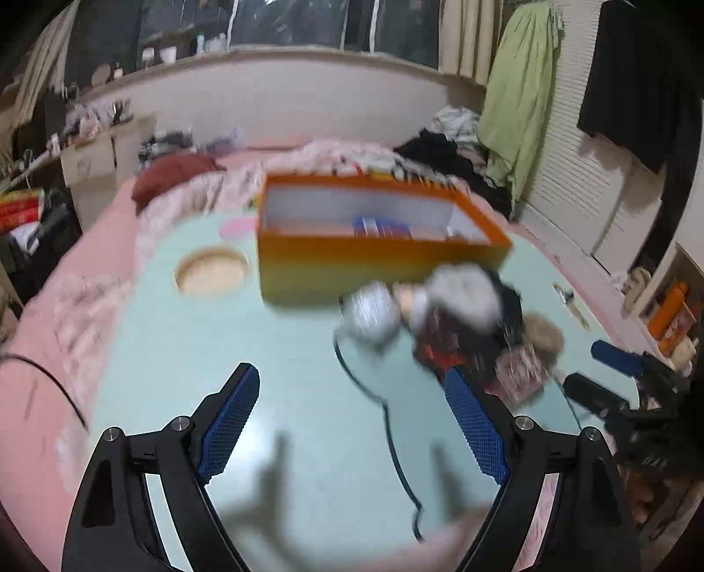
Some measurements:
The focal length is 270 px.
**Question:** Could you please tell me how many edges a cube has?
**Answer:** A cube has 12 edges.

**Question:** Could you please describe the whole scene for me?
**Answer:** A pale green tabletop stands in a lived-in room, holding an open orange box, a round tan lid or dish, and a cluster of fluffy and dark items, with a dark cord lying across it. Black gripper fingers with blue pads reach in from the bottom, and another similar gripper is visible at the right. Behind the table are pink bedding, piles of clothes, hanging garments and a cluttered windowsill.

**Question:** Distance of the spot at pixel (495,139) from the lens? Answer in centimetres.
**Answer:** 98.6

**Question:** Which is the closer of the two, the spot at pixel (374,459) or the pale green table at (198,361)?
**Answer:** spot at pixel (374,459)

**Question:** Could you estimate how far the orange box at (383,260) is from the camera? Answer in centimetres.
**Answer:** 20.7

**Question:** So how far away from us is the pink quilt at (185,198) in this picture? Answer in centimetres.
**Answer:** 52.0

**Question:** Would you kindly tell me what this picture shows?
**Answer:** It shows a gripper with blue pads facing a pale green table that holds an open orange box and a pile of small fuzzy items, in a cluttered bedroom.

